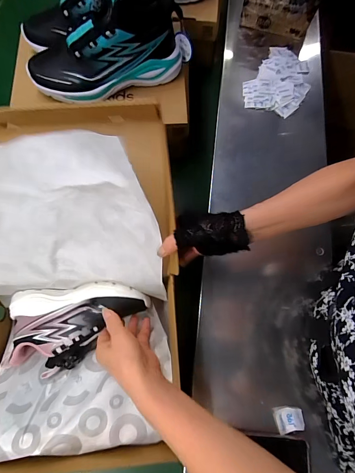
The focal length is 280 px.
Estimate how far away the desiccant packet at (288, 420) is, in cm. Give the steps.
Edge pixels: (274, 420), (304, 420)
Physical size ≈ 4.6 cm
Apparent size = 304 - 274 = 30 px
Depth = focal length * physical size / apparent size = 280 * 4.6 / 30 = 42.9 cm
